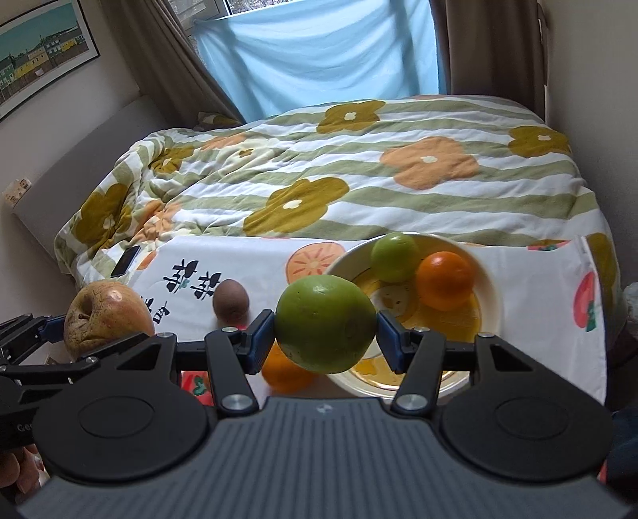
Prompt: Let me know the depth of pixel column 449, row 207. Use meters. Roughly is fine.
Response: The z-distance from the camera to pixel column 449, row 207 is 0.65 meters.

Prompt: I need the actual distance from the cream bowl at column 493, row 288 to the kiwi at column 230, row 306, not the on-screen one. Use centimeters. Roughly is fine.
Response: Measured point to point, the cream bowl at column 493, row 288 and the kiwi at column 230, row 306 are 29 centimeters apart.

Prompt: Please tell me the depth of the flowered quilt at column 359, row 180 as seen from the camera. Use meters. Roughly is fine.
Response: The flowered quilt at column 359, row 180 has a depth from the camera of 0.80 meters.

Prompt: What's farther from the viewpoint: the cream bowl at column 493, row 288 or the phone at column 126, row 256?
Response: In this photo, of the cream bowl at column 493, row 288 and the phone at column 126, row 256, the more distant one is the phone.

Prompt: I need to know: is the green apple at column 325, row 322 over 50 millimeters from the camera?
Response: Yes.

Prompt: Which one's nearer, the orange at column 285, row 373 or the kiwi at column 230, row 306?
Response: Comparing the orange at column 285, row 373 with the kiwi at column 230, row 306, the nearer to the camera is the orange.

